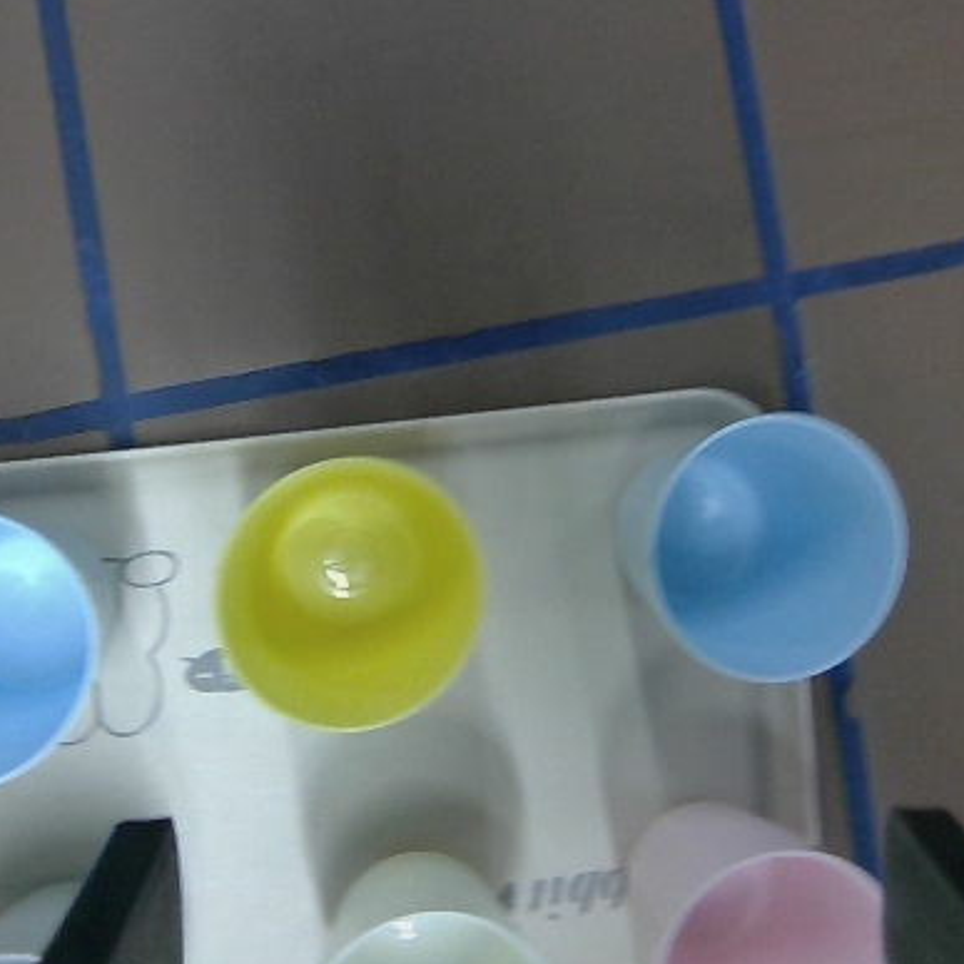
Question: What does the arm have to do, in the gripper's frame, to bring its fingertips to the IKEA cup at <753, 922>?
Answer: Roughly 0.092 m to the right, 0.134 m down and 0.211 m forward.

Question: fingertips—the tray at <574, 728> distance?
Answer: Estimated at 0.260 m.

